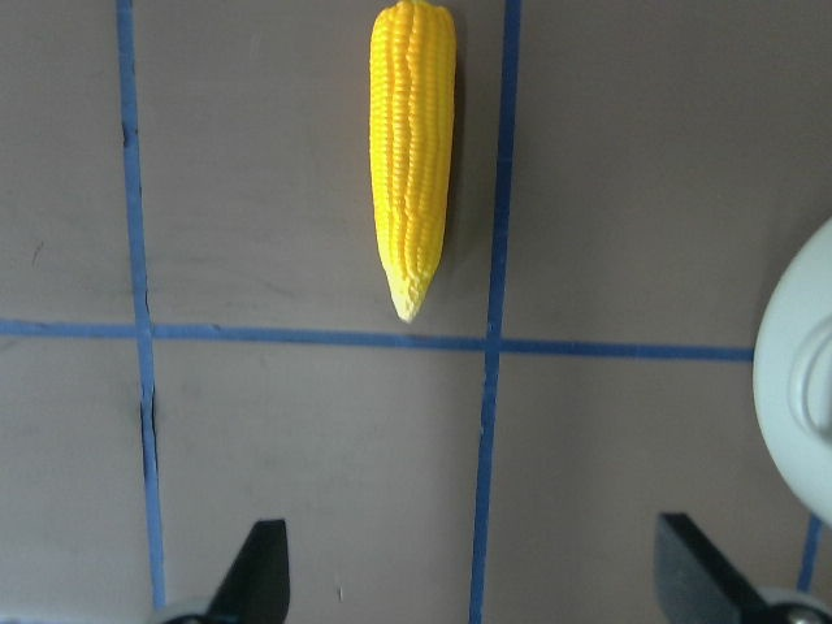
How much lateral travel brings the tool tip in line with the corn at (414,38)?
1.5 cm left

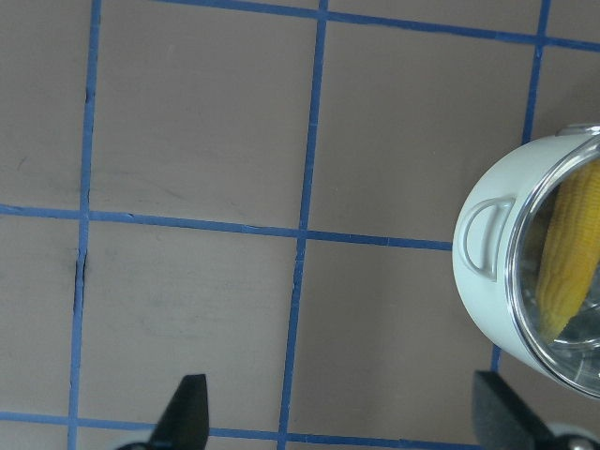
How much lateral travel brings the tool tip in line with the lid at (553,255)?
23.5 cm right

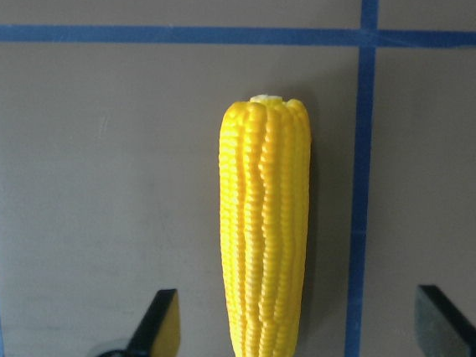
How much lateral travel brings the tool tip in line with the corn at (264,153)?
1.2 cm left

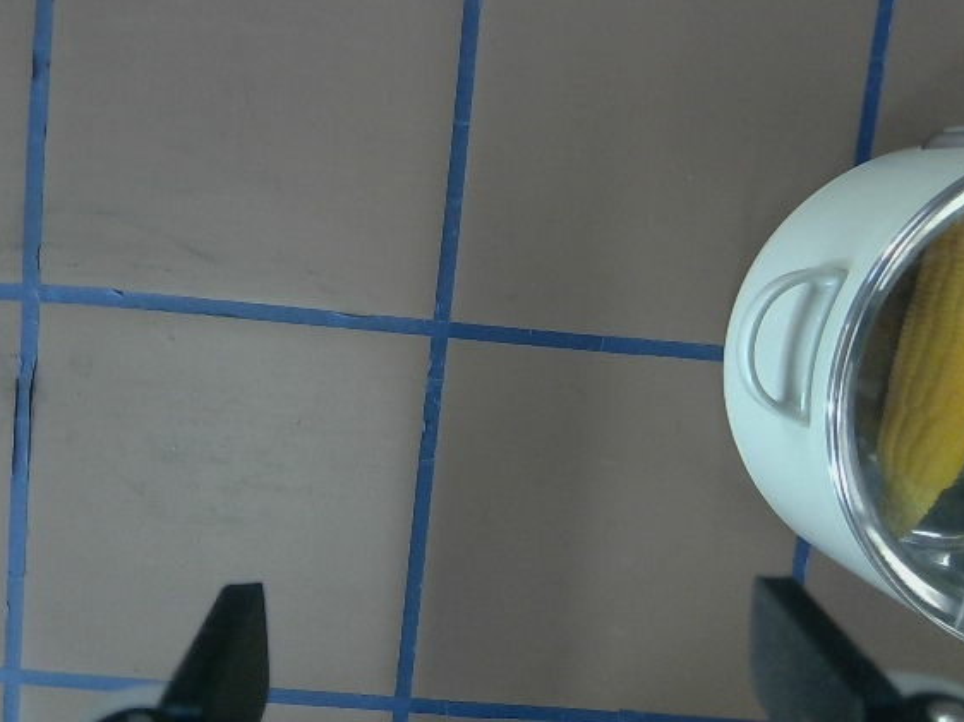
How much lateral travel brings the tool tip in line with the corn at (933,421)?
24.0 cm right

